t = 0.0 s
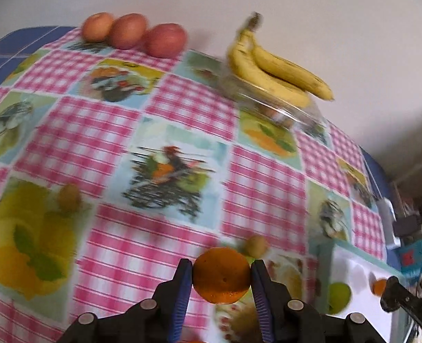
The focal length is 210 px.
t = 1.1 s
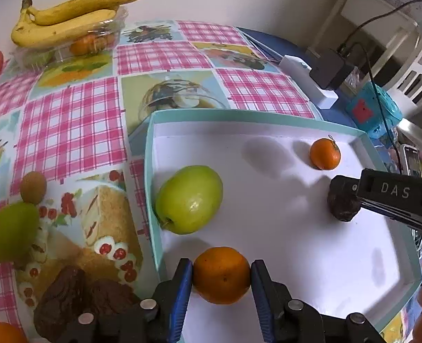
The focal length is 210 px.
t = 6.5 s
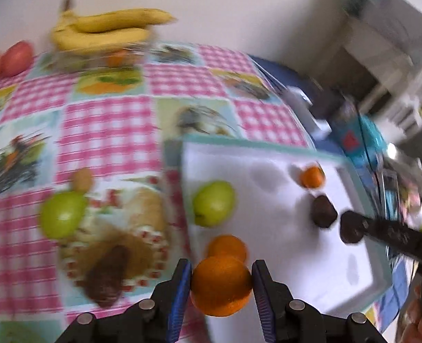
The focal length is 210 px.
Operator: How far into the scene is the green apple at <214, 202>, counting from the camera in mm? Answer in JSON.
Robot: {"answer_mm": 172}
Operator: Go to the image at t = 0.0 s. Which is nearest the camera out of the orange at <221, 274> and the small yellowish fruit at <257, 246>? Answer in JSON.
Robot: {"answer": "orange"}
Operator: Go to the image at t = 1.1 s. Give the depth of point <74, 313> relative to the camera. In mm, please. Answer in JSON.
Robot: {"answer_mm": 80}
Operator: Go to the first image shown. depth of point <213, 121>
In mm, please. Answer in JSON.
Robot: {"answer_mm": 278}
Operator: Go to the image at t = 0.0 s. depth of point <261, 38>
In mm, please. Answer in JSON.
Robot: {"answer_mm": 361}
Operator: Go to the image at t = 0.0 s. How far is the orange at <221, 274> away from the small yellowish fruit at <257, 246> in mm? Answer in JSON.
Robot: {"answer_mm": 96}
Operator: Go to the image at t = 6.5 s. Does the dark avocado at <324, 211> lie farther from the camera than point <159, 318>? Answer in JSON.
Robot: {"answer": true}
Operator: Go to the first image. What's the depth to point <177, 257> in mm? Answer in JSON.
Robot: {"answer_mm": 175}
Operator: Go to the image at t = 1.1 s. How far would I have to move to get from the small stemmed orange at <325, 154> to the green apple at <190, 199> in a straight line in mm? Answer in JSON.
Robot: {"answer_mm": 152}
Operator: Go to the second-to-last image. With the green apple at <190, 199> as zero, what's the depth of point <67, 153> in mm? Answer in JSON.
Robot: {"answer_mm": 38}
